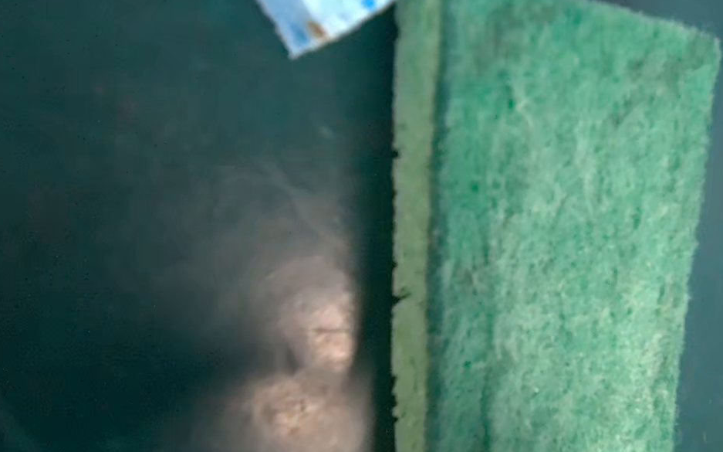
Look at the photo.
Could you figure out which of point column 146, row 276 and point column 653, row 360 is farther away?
point column 653, row 360
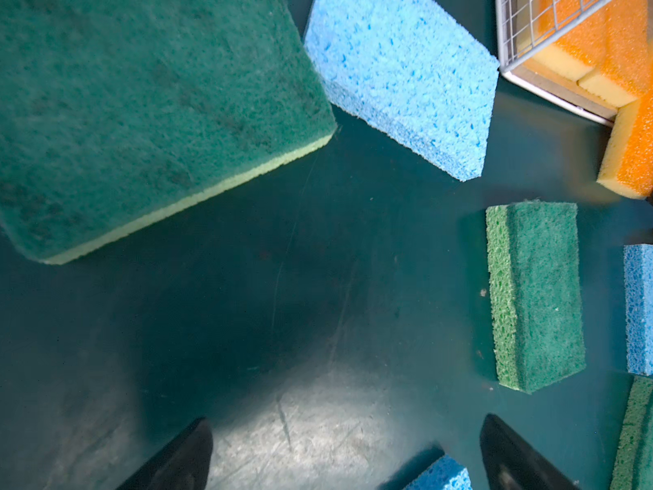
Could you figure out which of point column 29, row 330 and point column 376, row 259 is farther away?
point column 376, row 259
